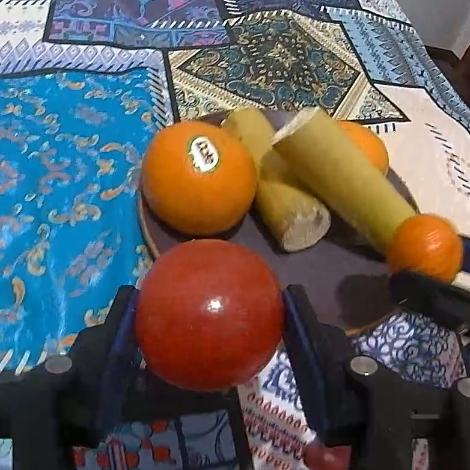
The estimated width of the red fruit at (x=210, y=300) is 4.4 cm.
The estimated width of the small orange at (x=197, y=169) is 6.3 cm.
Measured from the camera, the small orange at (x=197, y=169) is 18.1 cm away.
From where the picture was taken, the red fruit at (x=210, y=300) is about 9.7 cm away.
